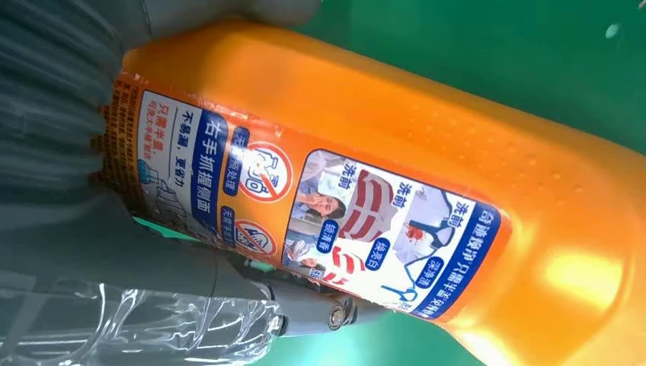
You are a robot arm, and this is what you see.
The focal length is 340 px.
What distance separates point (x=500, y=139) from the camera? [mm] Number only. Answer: 88
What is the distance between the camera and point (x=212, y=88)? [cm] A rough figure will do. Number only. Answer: 9
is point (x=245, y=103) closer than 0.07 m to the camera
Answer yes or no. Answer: no
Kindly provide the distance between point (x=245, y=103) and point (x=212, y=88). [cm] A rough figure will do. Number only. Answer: 1
